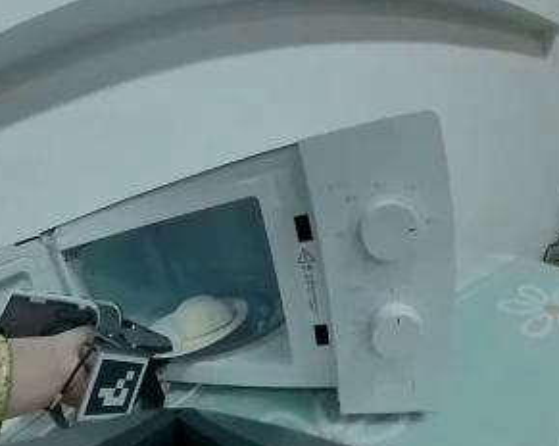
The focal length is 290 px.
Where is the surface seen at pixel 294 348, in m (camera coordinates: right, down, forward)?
(0.021, 0.128, 0.293)

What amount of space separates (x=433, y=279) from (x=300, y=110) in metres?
0.739

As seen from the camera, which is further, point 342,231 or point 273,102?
point 273,102

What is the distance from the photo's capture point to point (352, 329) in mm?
240

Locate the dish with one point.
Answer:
[173, 337]

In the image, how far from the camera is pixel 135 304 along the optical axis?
471 millimetres

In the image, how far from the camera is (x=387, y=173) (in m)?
0.211

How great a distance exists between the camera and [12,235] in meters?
0.547

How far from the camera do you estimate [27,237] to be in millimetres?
281

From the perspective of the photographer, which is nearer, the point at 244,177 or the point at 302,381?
the point at 244,177

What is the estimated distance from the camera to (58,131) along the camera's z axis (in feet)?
1.961

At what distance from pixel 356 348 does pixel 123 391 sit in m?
0.195

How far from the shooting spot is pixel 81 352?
0.580ft

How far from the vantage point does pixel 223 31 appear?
2.527ft

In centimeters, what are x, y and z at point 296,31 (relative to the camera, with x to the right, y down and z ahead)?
(8.3, -58.0, 85.7)

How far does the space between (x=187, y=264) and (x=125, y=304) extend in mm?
166

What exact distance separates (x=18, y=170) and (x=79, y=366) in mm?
697

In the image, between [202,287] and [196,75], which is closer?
[202,287]
